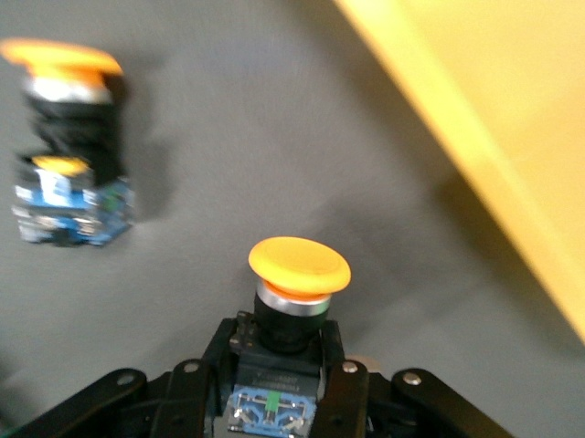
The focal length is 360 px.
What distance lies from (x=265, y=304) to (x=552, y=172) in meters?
0.15

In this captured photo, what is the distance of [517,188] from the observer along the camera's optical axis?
0.467ft

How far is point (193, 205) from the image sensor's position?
176 millimetres

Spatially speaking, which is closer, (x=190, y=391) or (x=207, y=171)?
(x=190, y=391)

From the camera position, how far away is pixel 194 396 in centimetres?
9.7

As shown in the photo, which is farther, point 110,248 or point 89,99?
point 110,248

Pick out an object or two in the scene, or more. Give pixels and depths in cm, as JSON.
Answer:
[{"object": "yellow tray", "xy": [512, 119], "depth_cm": 16.4}]

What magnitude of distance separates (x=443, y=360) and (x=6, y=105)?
0.854 feet

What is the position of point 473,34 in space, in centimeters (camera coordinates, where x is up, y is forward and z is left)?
(8.2, 15.4, -7.9)

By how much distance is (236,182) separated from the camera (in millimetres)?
173

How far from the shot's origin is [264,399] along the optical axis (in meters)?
0.14

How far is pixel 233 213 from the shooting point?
0.18 meters

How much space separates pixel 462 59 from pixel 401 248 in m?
0.09

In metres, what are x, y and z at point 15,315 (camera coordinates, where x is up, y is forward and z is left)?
(-0.052, 0.191, 0.152)

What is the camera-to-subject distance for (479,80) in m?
0.16

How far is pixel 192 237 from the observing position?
0.18m

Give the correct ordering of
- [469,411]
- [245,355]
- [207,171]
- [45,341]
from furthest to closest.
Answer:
[45,341], [207,171], [245,355], [469,411]

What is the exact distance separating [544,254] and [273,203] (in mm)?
123
